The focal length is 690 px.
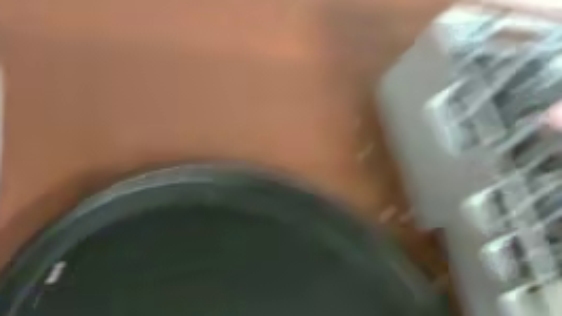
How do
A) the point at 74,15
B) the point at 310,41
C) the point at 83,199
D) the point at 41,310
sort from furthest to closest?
the point at 310,41, the point at 74,15, the point at 83,199, the point at 41,310

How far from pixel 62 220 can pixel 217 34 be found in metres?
0.23

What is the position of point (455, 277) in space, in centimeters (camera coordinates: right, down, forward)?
(13.9, 9.6, 55.4)

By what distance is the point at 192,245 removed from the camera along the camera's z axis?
1.623 feet

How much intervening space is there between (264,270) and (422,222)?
0.16 m

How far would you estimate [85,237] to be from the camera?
0.47 metres

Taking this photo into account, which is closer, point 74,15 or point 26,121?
point 26,121

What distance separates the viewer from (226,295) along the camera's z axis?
48.5cm

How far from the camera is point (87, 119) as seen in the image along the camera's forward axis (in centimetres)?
51.9

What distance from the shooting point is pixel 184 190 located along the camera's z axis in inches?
20.05

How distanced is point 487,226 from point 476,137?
73 mm

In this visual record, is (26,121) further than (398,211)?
No

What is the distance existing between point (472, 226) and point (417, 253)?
5.2 cm

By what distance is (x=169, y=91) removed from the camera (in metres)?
0.56

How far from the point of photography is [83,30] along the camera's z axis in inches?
21.94

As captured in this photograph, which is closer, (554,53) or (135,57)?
(135,57)

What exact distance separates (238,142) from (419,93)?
17.0 centimetres

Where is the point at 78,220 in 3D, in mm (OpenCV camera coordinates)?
(-139, 43, 463)

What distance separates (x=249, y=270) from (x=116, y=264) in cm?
9.7

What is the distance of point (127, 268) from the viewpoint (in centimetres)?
46.7

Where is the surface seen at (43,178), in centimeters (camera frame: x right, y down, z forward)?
(-17.0, 1.4, 48.0)

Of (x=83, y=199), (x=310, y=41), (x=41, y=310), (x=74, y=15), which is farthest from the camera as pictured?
(x=310, y=41)

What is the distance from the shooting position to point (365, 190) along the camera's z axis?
58.2cm
